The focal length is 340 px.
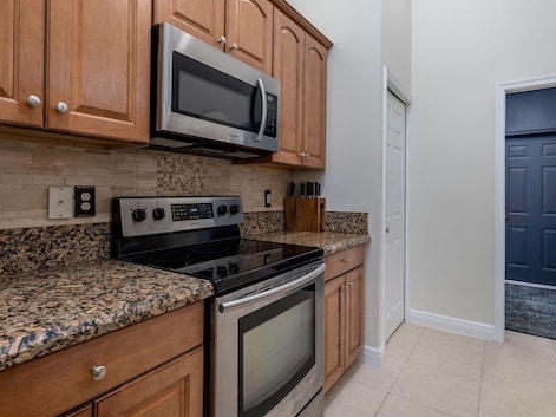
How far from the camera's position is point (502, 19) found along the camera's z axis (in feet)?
8.51

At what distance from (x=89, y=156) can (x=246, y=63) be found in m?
0.86

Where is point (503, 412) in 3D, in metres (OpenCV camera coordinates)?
(1.18, 1.06, 1.84)

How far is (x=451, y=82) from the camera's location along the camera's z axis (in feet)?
9.16

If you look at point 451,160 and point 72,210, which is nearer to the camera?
point 72,210

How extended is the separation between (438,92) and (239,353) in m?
2.69

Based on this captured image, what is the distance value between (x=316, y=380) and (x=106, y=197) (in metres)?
1.25

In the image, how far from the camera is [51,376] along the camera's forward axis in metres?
0.71

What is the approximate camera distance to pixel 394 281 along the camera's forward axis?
281 centimetres

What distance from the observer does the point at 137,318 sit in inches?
33.0

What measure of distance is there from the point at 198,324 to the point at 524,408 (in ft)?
6.24

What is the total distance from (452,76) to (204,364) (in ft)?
9.42

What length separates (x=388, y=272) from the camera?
2656mm

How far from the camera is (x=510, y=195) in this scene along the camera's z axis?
4.32 meters

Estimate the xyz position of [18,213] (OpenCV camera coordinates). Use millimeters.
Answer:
(-861, 13, 1131)

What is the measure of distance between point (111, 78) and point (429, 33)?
2.78 meters

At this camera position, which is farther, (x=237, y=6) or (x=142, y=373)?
(x=237, y=6)

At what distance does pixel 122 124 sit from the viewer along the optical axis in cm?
114

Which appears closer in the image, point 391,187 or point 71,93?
point 71,93

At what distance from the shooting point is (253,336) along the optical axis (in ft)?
3.99

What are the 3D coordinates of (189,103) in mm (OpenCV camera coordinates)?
(-343, -410, 1301)

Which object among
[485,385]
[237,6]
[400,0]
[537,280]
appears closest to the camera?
[237,6]

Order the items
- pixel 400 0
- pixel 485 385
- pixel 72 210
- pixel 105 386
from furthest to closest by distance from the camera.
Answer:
1. pixel 400 0
2. pixel 485 385
3. pixel 72 210
4. pixel 105 386
